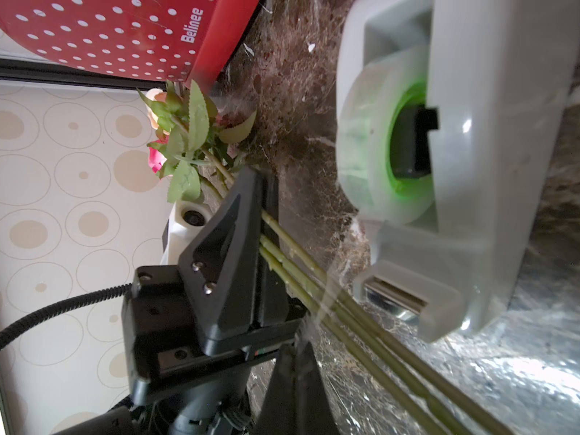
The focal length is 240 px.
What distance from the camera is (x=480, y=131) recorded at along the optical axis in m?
0.06

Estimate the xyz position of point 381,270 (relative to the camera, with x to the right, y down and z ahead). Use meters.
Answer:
(0.041, 0.022, 0.107)

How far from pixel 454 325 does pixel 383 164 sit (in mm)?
62

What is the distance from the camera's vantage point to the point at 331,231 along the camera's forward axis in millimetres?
183

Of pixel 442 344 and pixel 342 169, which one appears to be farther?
pixel 442 344

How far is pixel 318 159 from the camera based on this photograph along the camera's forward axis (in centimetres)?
18.3

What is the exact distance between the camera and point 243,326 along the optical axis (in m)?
0.12

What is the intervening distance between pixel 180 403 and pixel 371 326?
12.2 centimetres

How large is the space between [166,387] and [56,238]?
665 millimetres

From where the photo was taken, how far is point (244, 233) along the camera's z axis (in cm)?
12.6

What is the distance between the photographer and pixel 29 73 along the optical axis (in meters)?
0.53

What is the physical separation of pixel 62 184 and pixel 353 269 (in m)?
0.71

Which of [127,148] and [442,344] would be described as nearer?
[442,344]

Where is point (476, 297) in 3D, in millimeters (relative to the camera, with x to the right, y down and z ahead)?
(66, 27, 85)

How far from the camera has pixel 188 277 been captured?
5.71 inches

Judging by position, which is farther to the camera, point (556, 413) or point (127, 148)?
point (127, 148)

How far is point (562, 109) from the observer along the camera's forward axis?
7.6cm

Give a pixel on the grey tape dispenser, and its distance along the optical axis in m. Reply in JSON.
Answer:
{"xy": [475, 169], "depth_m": 0.065}
